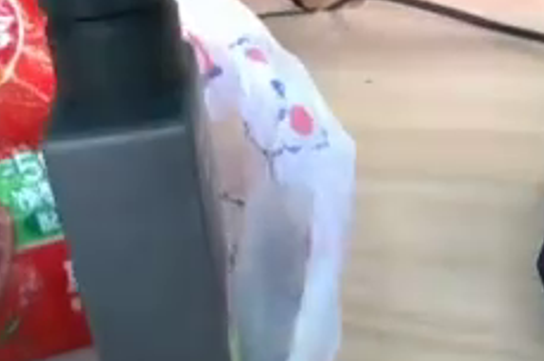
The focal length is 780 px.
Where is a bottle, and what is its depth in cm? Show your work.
Location: (124, 141)
Edge pixels: (54, 194), (211, 169)
Apparent span = sqrt((211 - 54)**2 + (194 - 169)**2) = 159 px
Real span ~ 3.8 cm
Distance = focal length * real span / apparent span = 780 * 3.8 / 159 = 18.6 cm
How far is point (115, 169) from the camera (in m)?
0.18
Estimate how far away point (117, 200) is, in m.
0.18
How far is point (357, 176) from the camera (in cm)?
34.4
